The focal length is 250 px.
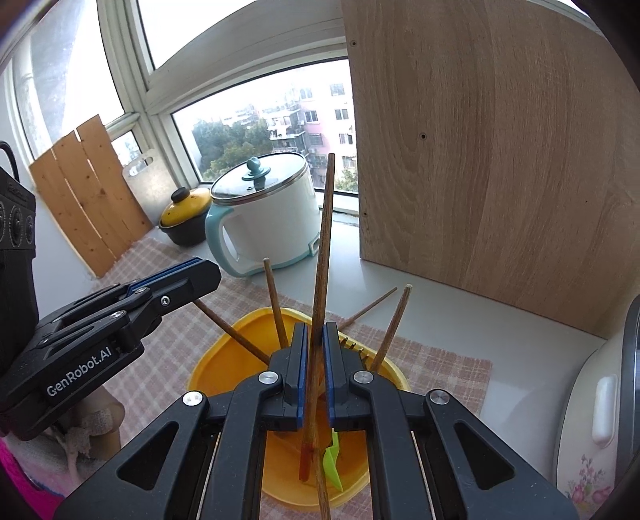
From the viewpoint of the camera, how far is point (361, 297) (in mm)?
351

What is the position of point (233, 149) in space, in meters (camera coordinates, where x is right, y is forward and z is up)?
(-0.222, 0.588, 0.317)

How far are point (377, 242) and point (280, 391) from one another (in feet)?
1.049

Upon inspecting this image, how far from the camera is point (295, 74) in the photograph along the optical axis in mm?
358

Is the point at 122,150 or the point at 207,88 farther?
the point at 122,150

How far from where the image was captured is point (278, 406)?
6.9cm

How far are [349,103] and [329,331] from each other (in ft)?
1.333

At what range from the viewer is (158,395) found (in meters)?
0.283

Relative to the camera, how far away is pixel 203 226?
51.7 centimetres

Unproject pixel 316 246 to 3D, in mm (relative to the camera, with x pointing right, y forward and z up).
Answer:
(2, 431, 34)

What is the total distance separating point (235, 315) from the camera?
36.9 centimetres

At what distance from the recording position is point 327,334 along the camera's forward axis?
11.0cm

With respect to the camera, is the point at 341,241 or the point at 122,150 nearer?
the point at 341,241

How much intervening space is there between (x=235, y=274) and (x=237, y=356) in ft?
0.720

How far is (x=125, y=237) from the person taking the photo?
1.992ft

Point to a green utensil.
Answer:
[331, 459]

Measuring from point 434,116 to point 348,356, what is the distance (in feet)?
0.864

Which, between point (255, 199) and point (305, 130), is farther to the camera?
point (305, 130)

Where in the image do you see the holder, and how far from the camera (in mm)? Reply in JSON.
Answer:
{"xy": [216, 367], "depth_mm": 173}
